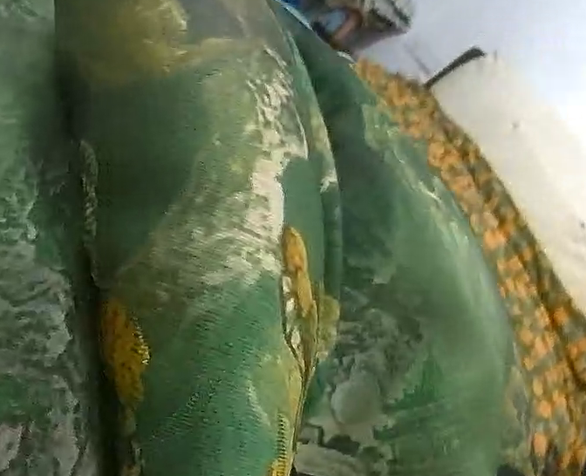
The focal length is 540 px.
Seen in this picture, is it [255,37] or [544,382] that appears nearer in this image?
[255,37]

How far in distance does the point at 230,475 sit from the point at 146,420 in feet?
0.042

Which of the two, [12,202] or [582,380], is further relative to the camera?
[582,380]

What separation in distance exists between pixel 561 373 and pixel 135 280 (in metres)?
1.385

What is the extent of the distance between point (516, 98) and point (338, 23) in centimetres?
101.6

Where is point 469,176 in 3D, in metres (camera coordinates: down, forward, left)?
(-0.187, 1.527, -0.533)

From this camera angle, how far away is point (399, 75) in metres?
1.943

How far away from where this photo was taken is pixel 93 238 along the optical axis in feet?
0.230

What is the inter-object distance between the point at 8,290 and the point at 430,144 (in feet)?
5.247

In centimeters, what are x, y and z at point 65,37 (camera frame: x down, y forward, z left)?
(-3.4, 7.8, 3.5)

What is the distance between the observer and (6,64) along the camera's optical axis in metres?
0.078

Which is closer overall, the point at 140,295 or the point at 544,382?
the point at 140,295

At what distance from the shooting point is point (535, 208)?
1.564 m

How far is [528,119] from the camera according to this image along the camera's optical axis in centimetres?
178.3

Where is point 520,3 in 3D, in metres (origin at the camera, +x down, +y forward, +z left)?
(-1.073, 2.168, -1.125)

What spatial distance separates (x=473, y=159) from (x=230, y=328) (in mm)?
1691

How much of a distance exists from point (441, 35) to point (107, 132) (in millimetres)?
2665

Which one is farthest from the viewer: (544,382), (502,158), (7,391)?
(502,158)

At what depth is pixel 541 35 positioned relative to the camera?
2.045 m

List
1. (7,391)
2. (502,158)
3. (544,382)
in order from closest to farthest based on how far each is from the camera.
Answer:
(7,391)
(544,382)
(502,158)

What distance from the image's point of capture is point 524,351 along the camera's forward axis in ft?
3.642

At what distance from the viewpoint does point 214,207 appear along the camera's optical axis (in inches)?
2.72

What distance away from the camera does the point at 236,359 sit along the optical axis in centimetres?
6.5
